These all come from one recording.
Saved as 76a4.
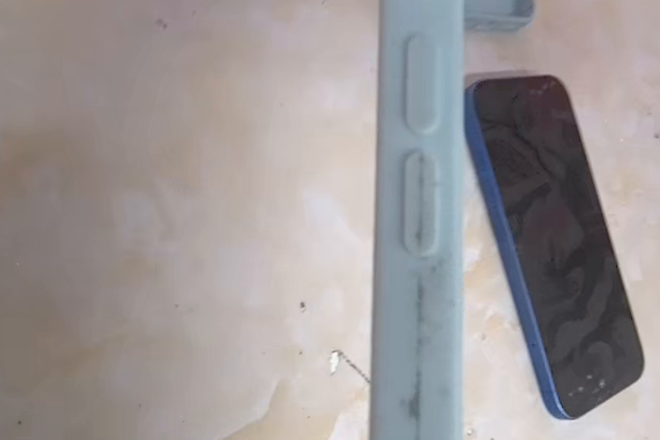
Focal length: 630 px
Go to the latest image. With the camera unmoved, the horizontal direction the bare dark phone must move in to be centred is left.
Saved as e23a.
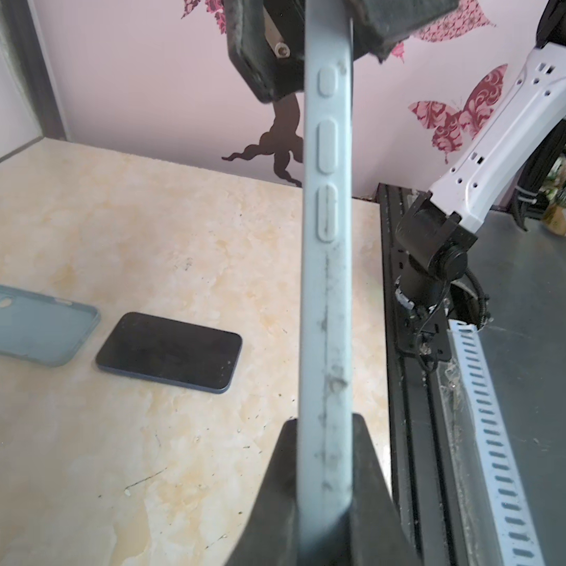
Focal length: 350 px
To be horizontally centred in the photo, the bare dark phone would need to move right.
